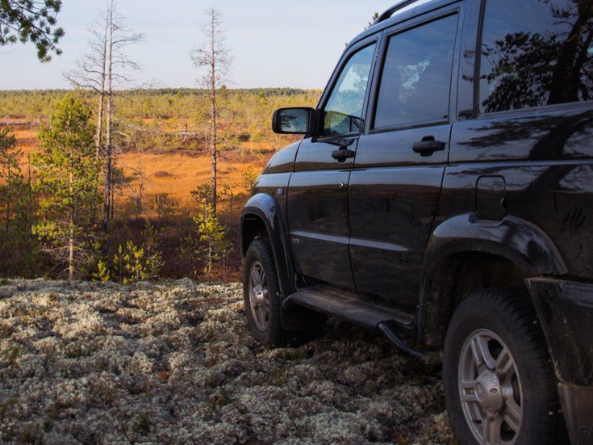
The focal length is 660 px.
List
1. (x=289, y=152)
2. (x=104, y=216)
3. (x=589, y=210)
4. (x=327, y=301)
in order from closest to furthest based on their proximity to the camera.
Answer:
(x=589, y=210), (x=327, y=301), (x=289, y=152), (x=104, y=216)

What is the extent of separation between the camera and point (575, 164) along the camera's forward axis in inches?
111

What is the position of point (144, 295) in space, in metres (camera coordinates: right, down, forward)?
(-1.87, 0.90, 7.99)

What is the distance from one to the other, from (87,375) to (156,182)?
173ft

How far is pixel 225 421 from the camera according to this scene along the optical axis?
165 inches

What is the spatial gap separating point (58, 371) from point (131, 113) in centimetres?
6272

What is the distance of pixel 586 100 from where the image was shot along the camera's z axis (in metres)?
2.93

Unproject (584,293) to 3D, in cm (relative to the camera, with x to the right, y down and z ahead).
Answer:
(113, 28, 277)

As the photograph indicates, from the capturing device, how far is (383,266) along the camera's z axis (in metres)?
4.16

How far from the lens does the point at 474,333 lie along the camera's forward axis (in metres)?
3.35

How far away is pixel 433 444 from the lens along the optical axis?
3.60 meters

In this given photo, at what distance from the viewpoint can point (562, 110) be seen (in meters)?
3.00

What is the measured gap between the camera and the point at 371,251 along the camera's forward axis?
4.24m

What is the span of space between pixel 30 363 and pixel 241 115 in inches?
1275

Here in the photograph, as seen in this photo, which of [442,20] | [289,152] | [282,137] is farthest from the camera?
[282,137]

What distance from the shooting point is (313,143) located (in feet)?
17.1

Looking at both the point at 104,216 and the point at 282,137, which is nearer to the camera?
the point at 104,216

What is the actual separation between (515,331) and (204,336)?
373cm

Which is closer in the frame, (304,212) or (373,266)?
(373,266)

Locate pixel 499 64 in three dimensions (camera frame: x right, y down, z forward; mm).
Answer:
(1028, -810, 3467)

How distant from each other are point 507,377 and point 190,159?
233ft

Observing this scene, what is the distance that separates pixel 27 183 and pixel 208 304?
2144 centimetres

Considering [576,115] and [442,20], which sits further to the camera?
[442,20]
